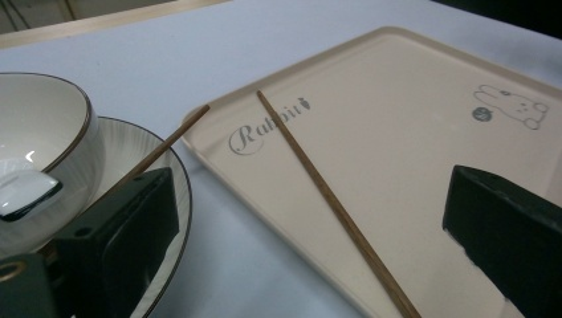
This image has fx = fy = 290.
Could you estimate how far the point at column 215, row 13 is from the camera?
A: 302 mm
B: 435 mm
B: 435 mm
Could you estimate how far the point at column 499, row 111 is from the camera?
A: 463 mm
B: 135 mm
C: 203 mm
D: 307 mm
D: 307 mm
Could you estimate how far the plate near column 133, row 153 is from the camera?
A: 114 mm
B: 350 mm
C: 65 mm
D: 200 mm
D: 200 mm
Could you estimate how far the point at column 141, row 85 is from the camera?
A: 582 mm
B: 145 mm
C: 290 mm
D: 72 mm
C: 290 mm
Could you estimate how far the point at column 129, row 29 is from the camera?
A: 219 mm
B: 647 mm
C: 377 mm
C: 377 mm
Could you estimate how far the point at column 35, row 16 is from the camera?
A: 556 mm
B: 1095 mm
B: 1095 mm
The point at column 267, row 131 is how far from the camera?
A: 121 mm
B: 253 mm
B: 253 mm
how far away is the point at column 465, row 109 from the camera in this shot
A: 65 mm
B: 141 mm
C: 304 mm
C: 304 mm
